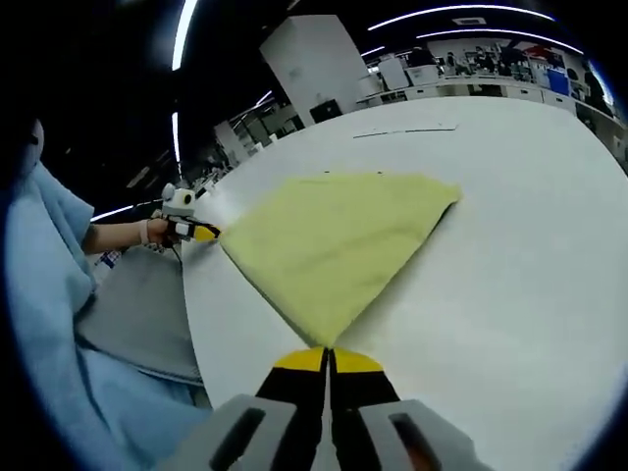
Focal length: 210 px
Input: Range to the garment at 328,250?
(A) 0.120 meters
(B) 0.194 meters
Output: B
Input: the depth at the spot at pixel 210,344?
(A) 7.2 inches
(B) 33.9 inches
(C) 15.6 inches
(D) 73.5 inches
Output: A
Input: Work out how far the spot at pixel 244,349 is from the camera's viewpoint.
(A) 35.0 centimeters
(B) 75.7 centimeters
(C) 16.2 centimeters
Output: C
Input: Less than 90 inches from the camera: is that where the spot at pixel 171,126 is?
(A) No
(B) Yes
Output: A
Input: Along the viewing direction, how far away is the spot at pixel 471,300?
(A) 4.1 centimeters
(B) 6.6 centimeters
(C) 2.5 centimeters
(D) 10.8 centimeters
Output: D
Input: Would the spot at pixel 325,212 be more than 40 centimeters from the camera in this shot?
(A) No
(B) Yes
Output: A
